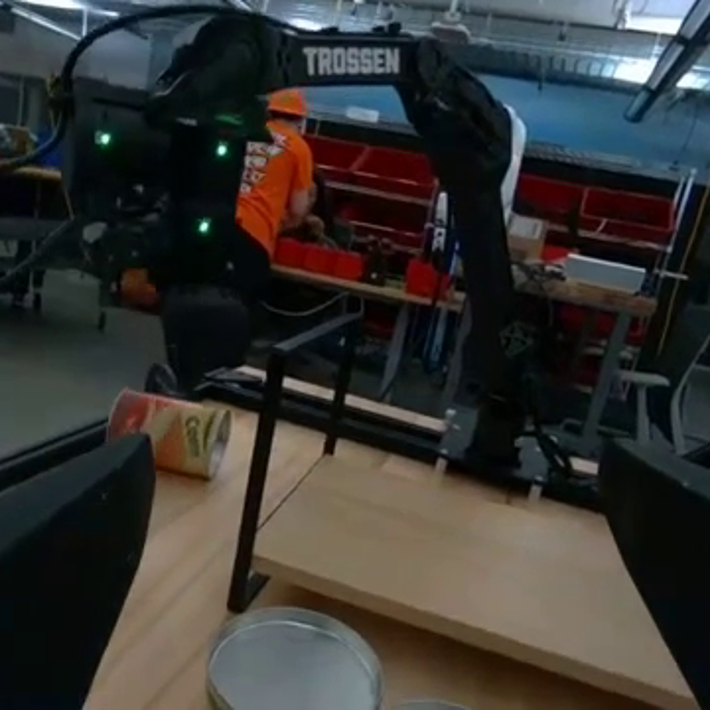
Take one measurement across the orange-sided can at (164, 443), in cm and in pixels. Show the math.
True size ≈ 6.4 cm
Edges: (160, 467), (174, 400)
Size in the image = √((174 − 160)² + (467 − 400)²) = 68 px
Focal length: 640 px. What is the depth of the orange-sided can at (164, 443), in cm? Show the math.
Depth = focal length × true size ÷ size in the image = 640 × 6.4 ÷ 68 = 60.2 cm
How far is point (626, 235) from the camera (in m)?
3.44
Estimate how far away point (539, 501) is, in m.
0.69
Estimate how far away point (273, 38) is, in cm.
45.1
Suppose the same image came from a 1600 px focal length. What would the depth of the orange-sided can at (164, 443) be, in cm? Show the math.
Depth = focal length × true size ÷ size in the image = 1600 × 6.4 ÷ 68 = 150.6 cm
